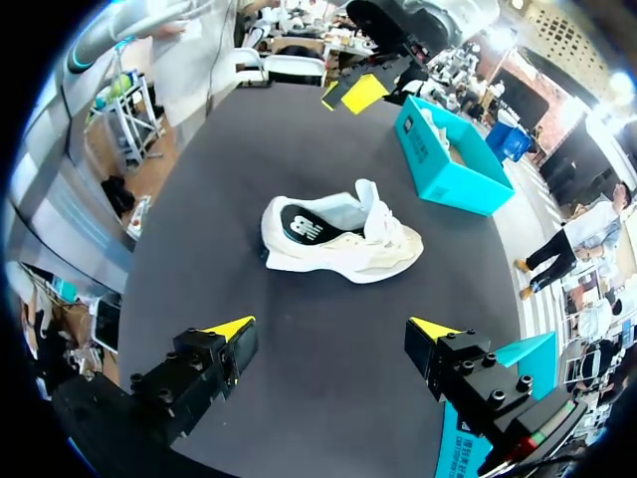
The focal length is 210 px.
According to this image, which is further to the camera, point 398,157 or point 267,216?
point 398,157

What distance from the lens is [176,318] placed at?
10.51 inches

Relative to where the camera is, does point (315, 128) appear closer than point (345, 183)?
No

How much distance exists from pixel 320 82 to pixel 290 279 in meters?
1.466

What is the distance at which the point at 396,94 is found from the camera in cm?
140.3

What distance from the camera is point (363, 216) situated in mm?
329

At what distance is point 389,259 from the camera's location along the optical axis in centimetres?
33.5

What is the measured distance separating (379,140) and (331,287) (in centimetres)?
48.0

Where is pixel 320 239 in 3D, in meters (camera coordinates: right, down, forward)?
(-0.018, -0.008, 0.327)

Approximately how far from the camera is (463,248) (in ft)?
1.509

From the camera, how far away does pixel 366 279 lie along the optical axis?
35.4 cm

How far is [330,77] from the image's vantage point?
217.2 cm

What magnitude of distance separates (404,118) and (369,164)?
0.861 ft

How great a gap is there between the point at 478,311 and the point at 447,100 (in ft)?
14.244

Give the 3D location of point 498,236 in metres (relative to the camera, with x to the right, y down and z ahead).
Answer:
(0.537, -0.027, 0.525)

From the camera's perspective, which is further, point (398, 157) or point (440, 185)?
point (398, 157)

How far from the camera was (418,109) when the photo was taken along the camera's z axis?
19.33 inches
